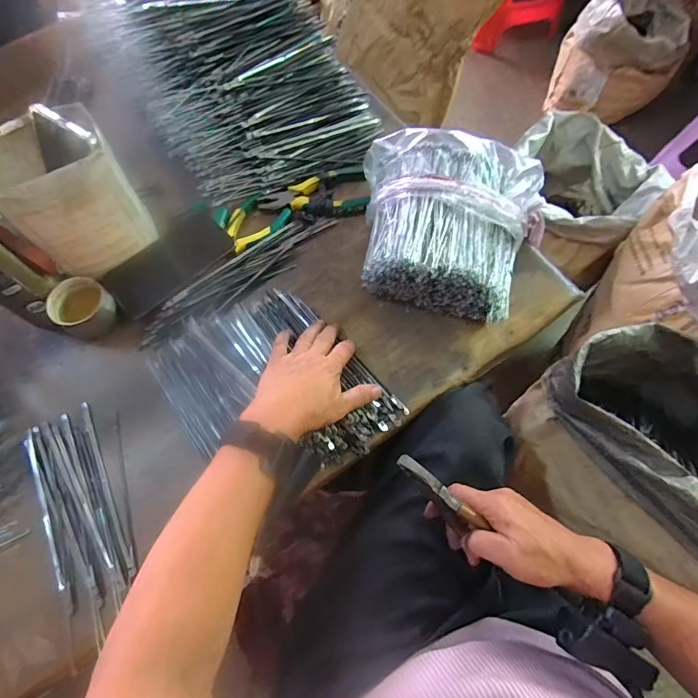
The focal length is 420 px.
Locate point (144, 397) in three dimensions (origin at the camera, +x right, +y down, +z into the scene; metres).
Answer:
(-0.234, 0.056, 0.474)

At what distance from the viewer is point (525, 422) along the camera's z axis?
63.2cm

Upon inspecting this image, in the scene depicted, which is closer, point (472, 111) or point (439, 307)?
point (439, 307)

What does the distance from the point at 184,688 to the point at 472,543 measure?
237 millimetres

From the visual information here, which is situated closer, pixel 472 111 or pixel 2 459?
pixel 2 459

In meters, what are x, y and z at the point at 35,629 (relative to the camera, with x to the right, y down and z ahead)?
(-0.299, 0.269, 0.388)

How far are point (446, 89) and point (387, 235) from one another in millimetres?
784

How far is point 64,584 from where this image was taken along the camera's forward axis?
39.8 cm

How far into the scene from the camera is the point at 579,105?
159.0cm

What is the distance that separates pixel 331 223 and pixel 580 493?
517 mm

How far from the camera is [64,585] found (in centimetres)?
39.8

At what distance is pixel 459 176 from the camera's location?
49.6cm

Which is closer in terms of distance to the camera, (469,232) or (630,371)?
(469,232)

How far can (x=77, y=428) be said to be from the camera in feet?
1.503

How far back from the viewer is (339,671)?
375 millimetres

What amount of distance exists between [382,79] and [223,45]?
0.617m

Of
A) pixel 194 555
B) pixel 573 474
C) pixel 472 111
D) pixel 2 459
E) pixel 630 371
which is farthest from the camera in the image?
pixel 472 111

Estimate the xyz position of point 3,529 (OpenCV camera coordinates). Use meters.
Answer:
(-0.351, 0.184, 0.414)

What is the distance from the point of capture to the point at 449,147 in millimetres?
504

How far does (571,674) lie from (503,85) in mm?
1897

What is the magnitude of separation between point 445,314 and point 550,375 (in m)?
0.219

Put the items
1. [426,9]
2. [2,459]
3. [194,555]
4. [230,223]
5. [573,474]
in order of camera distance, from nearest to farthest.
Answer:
[194,555], [2,459], [230,223], [573,474], [426,9]

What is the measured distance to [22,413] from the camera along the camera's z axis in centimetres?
46.1
